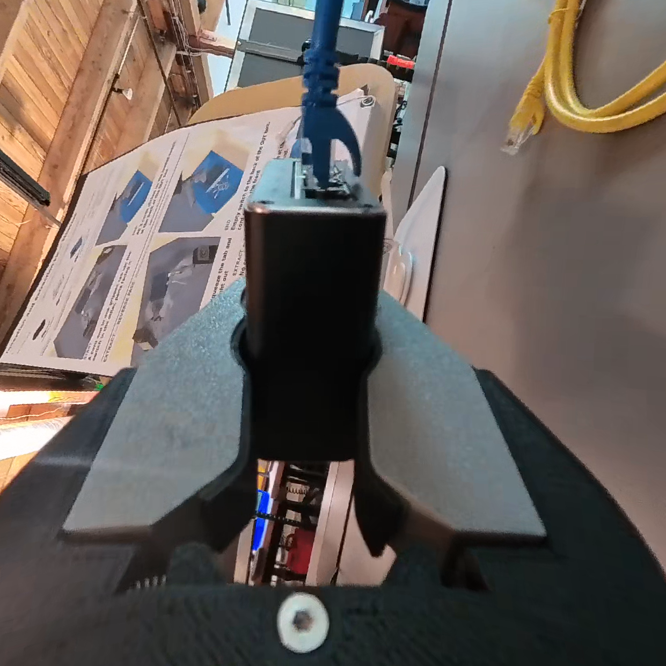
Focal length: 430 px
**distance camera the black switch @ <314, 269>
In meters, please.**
0.085

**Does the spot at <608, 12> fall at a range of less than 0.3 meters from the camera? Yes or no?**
yes

